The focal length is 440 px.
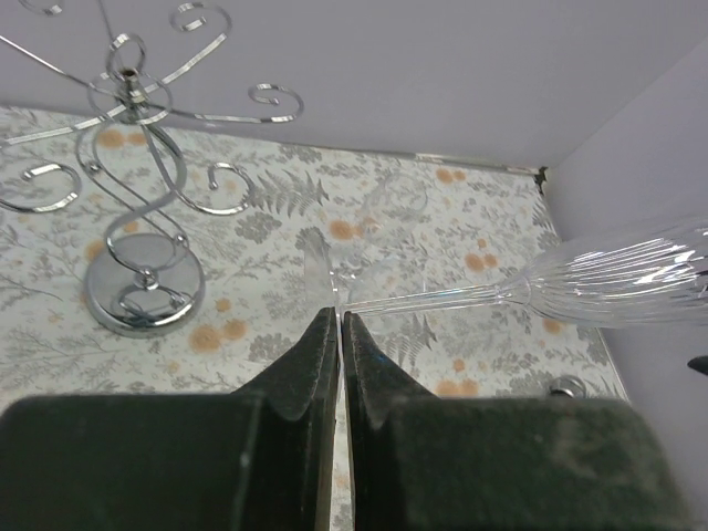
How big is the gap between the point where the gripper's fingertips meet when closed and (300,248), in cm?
54.7

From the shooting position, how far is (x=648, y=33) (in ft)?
2.375

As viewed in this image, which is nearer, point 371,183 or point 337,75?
point 337,75

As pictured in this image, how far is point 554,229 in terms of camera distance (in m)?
0.940

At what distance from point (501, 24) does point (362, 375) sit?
744 millimetres

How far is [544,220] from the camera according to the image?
93.7 centimetres

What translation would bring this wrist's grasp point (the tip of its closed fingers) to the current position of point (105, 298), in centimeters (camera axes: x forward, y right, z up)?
(38.4, -29.5, -1.7)

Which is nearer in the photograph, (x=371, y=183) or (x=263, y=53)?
(x=263, y=53)

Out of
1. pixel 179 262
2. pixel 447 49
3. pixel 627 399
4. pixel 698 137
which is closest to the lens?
pixel 179 262

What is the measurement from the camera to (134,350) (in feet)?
1.761

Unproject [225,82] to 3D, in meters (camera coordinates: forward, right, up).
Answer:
(0.676, -0.188, 0.293)

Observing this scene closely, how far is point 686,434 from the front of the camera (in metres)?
0.724

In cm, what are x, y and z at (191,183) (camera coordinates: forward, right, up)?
(67.8, -24.0, 13.5)

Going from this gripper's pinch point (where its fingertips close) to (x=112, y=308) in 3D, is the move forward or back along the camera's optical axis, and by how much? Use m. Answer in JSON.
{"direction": "forward", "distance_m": 0.382}

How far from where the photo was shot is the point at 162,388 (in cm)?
52.7

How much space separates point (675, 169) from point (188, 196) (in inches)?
33.39

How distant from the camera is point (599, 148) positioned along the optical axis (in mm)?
922

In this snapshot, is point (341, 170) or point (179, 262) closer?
point (179, 262)

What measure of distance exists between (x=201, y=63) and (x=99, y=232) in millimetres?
289

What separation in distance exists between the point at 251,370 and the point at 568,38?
72.5 centimetres

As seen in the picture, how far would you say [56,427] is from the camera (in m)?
0.032

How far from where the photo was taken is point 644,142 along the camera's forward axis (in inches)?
32.66

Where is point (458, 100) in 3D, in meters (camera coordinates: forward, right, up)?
(0.793, 0.208, 0.311)

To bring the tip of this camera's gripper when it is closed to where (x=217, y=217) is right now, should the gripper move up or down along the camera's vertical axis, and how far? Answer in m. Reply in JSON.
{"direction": "up", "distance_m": 0.098}

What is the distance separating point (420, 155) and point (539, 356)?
0.454m

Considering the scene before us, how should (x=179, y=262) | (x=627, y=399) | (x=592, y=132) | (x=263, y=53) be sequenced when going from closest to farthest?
(x=179, y=262), (x=263, y=53), (x=627, y=399), (x=592, y=132)

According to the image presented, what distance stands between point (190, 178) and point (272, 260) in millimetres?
186
